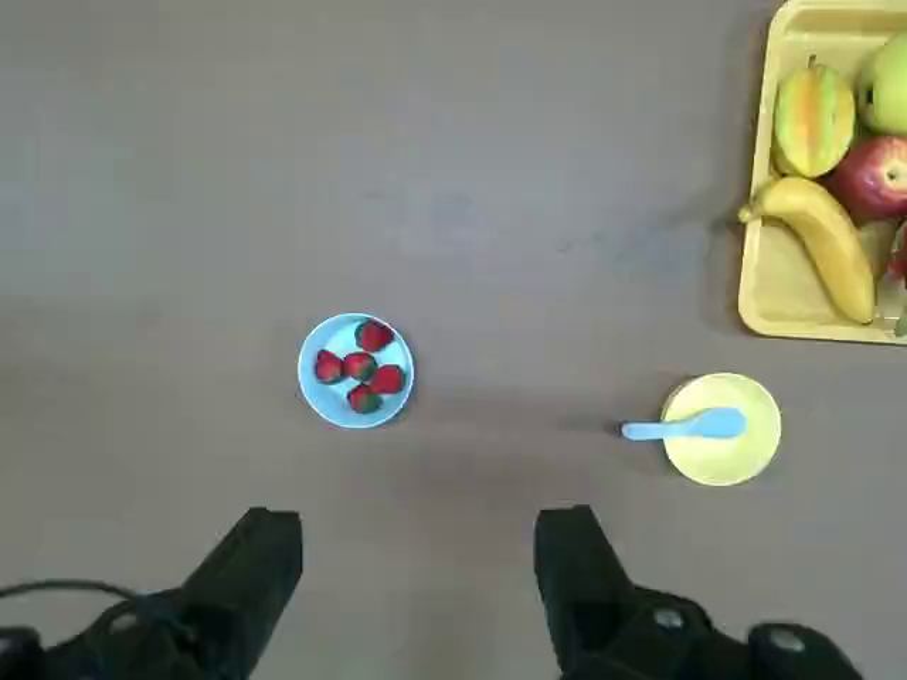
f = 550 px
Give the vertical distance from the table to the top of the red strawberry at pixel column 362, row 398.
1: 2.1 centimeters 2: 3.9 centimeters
2: 3.9 centimeters

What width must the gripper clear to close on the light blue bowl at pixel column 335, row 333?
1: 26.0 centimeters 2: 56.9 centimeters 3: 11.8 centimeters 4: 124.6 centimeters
3: 11.8 centimeters

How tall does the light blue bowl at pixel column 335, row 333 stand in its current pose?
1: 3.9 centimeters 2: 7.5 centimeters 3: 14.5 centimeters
1: 3.9 centimeters

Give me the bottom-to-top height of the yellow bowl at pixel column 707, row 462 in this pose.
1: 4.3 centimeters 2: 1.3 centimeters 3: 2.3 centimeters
1: 4.3 centimeters

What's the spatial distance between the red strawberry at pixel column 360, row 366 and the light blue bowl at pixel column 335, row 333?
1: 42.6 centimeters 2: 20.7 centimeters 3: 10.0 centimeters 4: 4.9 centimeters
4: 4.9 centimeters

